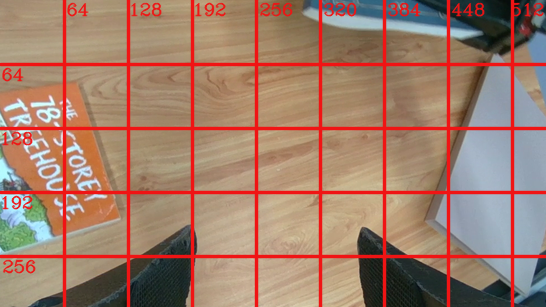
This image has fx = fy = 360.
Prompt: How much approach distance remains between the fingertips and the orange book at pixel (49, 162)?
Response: The forward distance from the fingertips along the tool axis to the orange book at pixel (49, 162) is 12.8 cm.

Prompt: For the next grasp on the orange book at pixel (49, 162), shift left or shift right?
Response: Aligning the TCP with the orange book at pixel (49, 162) requires a shift to the left.

